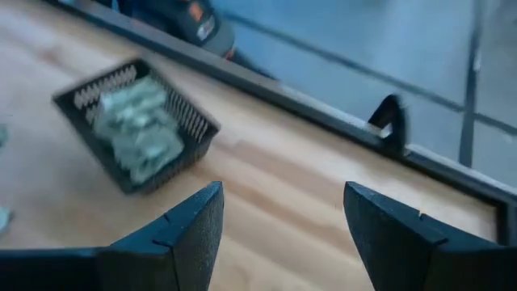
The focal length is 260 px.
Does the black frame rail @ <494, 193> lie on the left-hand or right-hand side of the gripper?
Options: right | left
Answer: right
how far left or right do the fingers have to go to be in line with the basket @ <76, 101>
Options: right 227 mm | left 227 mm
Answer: left 227 mm
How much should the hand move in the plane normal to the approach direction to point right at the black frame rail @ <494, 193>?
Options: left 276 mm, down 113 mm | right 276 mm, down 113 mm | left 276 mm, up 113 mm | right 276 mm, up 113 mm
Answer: right 276 mm, down 113 mm
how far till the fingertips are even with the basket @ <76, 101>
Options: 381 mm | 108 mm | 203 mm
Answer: 203 mm
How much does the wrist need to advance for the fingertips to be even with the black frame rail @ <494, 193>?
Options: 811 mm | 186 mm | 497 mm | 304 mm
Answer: 186 mm
